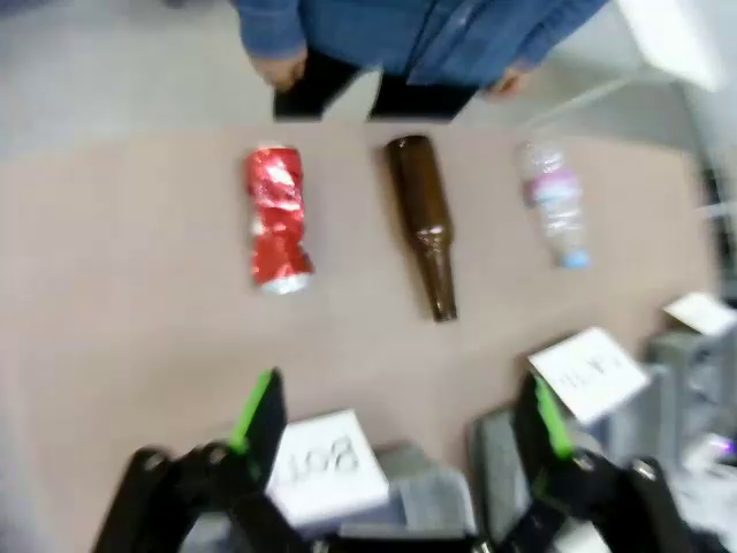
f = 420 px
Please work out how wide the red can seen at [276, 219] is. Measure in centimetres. Measured across, the red can seen at [276, 219] comes to 4.6 cm.
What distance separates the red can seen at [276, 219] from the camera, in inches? In camera coordinates, the red can seen at [276, 219] has a depth of 14.1 in.
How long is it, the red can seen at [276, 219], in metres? At full length, the red can seen at [276, 219] measures close to 0.133 m.
